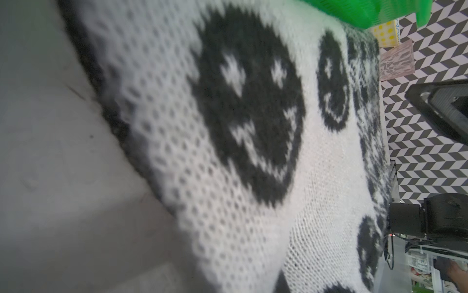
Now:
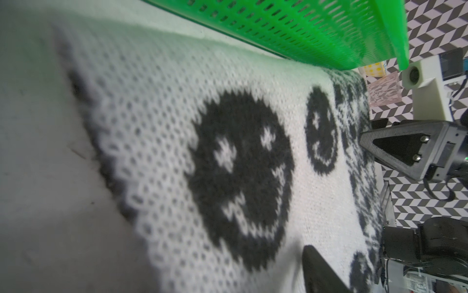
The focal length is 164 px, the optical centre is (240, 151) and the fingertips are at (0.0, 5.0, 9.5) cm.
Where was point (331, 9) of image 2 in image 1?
out of view
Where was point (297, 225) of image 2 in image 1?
[303, 178]
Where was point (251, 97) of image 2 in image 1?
[260, 20]
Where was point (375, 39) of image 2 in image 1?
out of view
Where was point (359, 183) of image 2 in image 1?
[369, 150]
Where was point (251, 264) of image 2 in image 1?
[260, 195]
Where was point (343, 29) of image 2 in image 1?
out of view
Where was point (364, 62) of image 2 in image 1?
[380, 18]
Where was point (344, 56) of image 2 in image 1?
[359, 7]
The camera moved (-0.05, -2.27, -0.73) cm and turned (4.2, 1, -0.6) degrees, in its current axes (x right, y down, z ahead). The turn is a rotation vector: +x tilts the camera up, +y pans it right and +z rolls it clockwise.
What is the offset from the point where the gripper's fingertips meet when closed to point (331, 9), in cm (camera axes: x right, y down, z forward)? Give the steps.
Match in image 1: out of view, so can't triangulate
Depth: about 10.1 cm
Right of the camera: about 5.6 cm
Down from the camera: about -8.2 cm
From the fingertips = (right, down, depth) - fingertips = (5.6, -8.2, 10.1) - (0.0, 5.0, 9.5) = (5.6, -13.2, 0.6) cm
Between the fingers? no
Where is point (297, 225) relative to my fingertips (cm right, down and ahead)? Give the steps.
Match in image 1: (303, 178)
Lens distortion: small, but non-square pixels can throw off triangulation
Depth: about 9.6 cm
Right of the camera: about 3.4 cm
Down from the camera: about 4.1 cm
From the fingertips = (right, down, depth) - fingertips = (3.4, 4.1, 9.6) - (0.0, 5.0, 9.5) = (3.4, -0.9, 0.1) cm
Between the fingers? maybe
